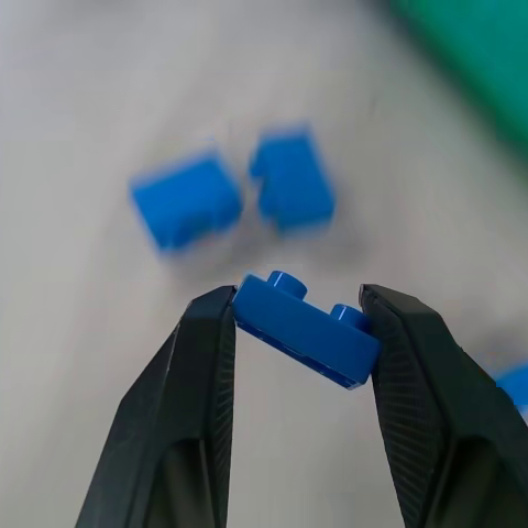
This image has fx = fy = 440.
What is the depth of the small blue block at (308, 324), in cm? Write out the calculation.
True size: about 3.1 cm
Opposite edges: (240, 285), (374, 362)
Apparent size = sqrt((374 - 240)^2 + (362 - 285)^2) = 155 px
Distance = focal length * true size / apparent size = 440 * 3.1 / 155 = 8.8 cm
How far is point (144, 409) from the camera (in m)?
0.064
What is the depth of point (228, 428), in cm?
7.3
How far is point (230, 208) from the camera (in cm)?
15.7
